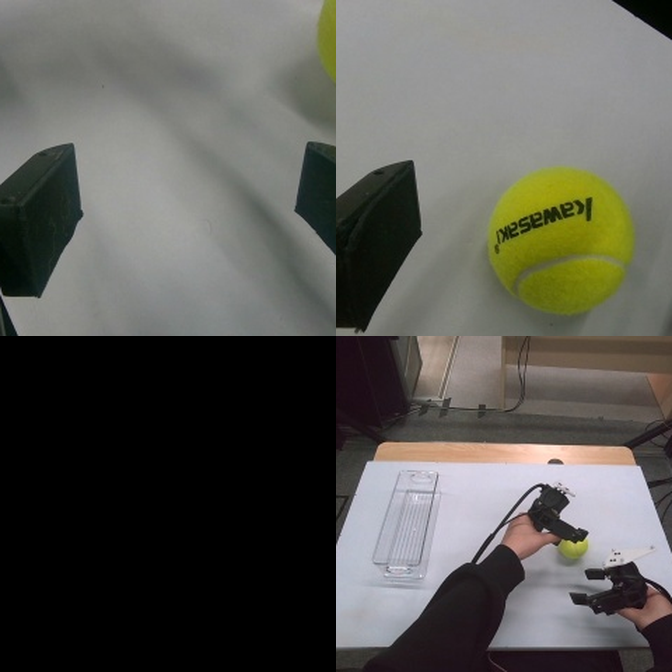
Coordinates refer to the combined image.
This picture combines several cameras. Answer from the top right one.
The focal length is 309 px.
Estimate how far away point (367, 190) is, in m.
0.08
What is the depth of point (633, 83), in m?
0.25
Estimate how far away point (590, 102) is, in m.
0.23
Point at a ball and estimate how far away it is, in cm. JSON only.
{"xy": [560, 237], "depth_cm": 11.4}
